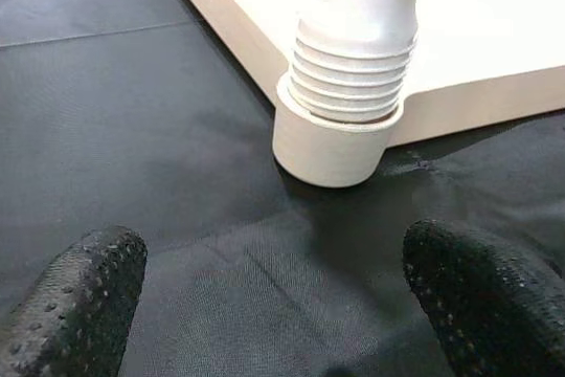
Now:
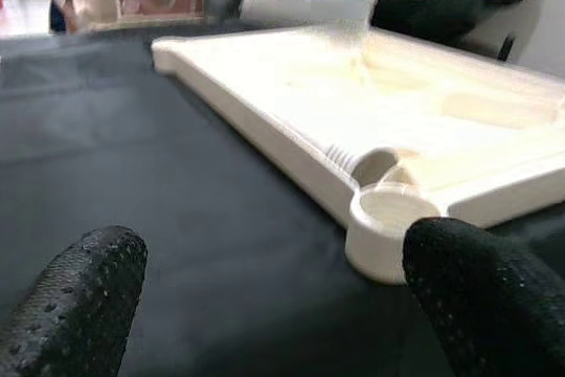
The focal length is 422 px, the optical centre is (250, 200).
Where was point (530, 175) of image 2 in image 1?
out of view
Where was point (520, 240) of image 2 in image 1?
out of view
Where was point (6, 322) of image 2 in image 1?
on the gripper
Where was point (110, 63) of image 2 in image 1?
out of view
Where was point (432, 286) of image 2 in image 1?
on the gripper
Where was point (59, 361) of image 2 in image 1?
on the gripper
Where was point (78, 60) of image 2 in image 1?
out of view
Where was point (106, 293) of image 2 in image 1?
on the gripper
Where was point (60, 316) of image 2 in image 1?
on the gripper
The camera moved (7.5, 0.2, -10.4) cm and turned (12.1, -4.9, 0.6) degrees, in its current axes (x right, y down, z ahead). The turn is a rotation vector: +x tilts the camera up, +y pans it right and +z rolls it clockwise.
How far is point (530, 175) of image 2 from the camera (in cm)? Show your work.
Same point in image 1: out of view, so can't triangulate
Estimated depth ≈ 32.6 cm
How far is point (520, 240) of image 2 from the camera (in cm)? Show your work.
Same point in image 1: out of view, so can't triangulate
Estimated depth ≈ 31.9 cm
